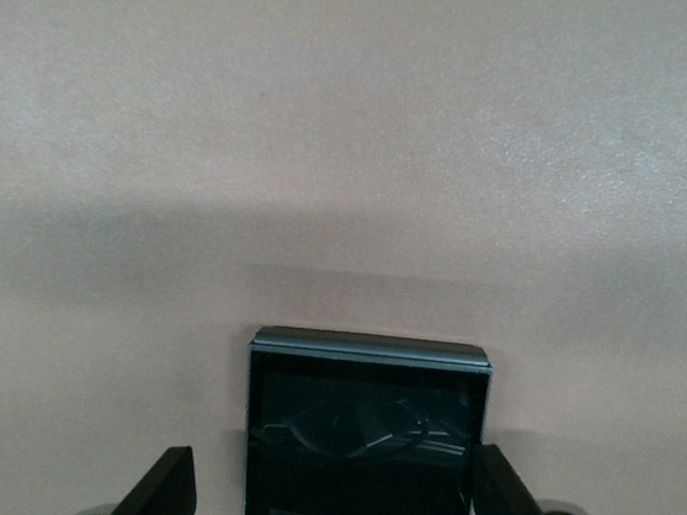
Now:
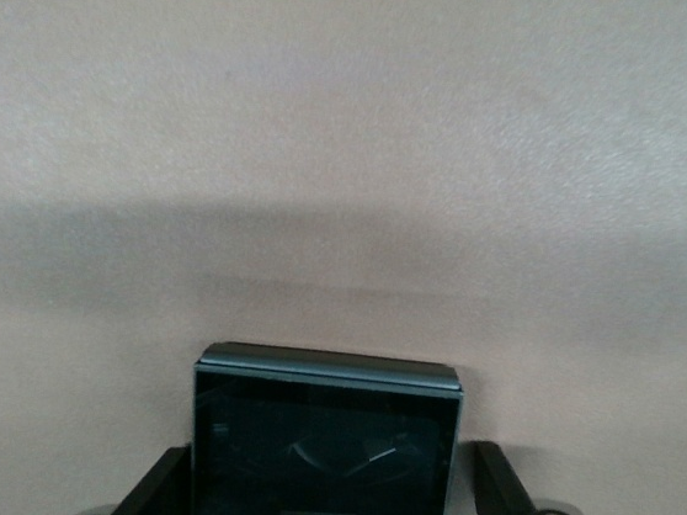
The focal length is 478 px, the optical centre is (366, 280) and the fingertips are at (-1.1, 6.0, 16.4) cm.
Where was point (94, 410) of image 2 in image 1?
[131, 394]
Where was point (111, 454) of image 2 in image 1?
[145, 434]
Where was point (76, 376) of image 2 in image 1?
[116, 363]
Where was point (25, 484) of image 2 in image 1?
[65, 460]
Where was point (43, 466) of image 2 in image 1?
[83, 444]
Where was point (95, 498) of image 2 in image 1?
[127, 475]
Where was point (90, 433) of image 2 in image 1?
[126, 414]
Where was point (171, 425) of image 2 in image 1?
[201, 409]
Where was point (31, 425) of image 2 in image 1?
[73, 407]
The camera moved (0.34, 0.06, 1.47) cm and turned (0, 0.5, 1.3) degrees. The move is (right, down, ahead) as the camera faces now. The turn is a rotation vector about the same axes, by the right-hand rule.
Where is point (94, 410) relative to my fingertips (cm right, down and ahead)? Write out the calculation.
Same point in image 1: (131, 394)
Lens distortion: small
With the camera's turn undone = (131, 394) rotated by (0, -0.5, -1.3) degrees = (128, 400)
Parallax in x = 128 - 94 = 34 px
Pixels from centre = 128 - 366 = -238 px
Depth = (focal length * move right - pixels from centre * move ahead) / parallax = (478 * 0.34 - (-238) * 1.47) / 34 = (162.52 - (-349.86)) / 34 = 512.38 / 34 = 15.1 cm
Right of the camera = (x - centre x) * depth / focal length = (94 - 366) * 15.1 / 478 = -8.6 cm
Down from the camera = (y - centre y) * depth / focal length = (410 - 280) * 15.1 / 478 = 4.1 cm
From the fingertips = (right, down, depth) - fingertips = (-8.6, 4.1, 15.1) - (-1.1, 6.0, 16.4) = (-7.5, -1.9, -1.3) cm
Between the fingers? no
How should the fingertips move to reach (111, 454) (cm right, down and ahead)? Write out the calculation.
Same point in image 1: (145, 434)
Lens distortion: small
With the camera's turn undone = (145, 434) rotated by (0, -0.5, -1.3) degrees = (143, 440)
Parallax in x = 143 - 111 = 32 px
Pixels from centre = 143 - 366 = -223 px
Depth = (focal length * move right - pixels from centre * move ahead) / parallax = (478 * 0.34 - (-223) * 1.47) / 32 = (162.52 - (-327.81)) / 32 = 490.33 / 32 = 15.3 cm
Right of the camera = (x - centre x) * depth / focal length = (111 - 366) * 15.3 / 478 = -8.2 cm
Down from the camera = (y - centre y) * depth / focal length = (454 - 280) * 15.3 / 478 = 5.6 cm
From the fingertips = (right, down, depth) - fingertips = (-8.2, 5.6, 15.3) - (-1.1, 6.0, 16.4) = (-7.1, -0.4, -1.1) cm
Between the fingers? no
